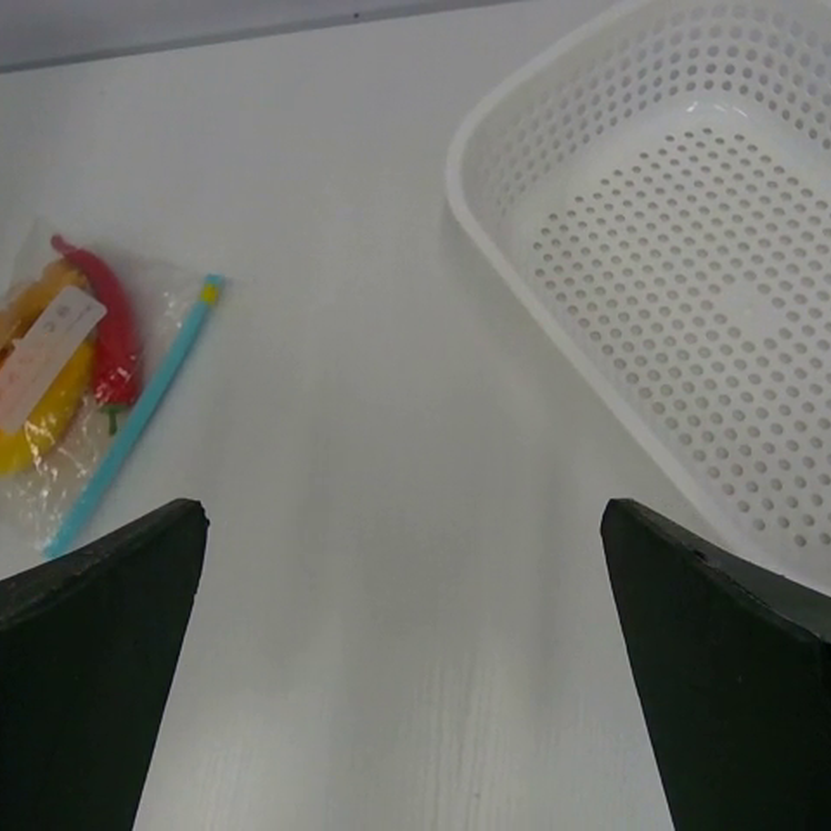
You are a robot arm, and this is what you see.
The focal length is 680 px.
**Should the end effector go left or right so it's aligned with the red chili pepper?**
left

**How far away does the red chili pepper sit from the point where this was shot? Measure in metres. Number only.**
0.478

